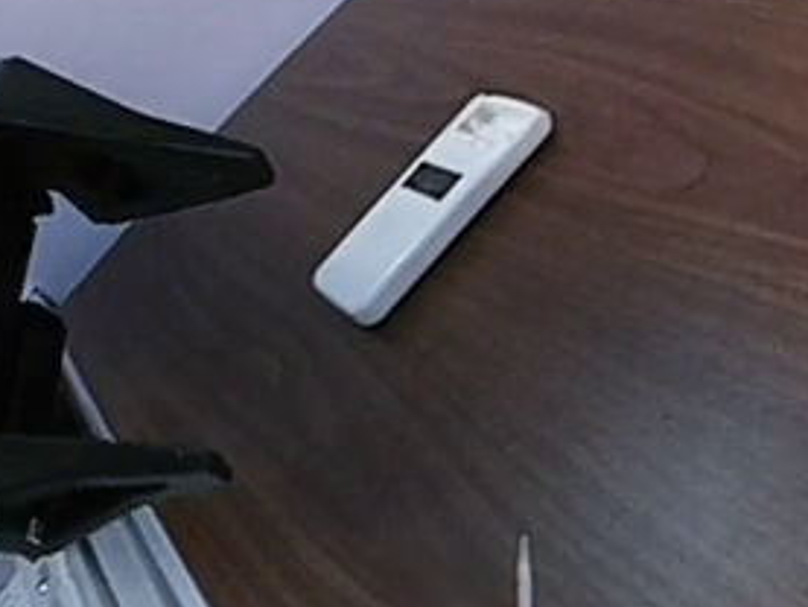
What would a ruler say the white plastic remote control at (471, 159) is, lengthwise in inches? close to 5.1 inches
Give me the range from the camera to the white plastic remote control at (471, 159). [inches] The depth is 18.0 inches.
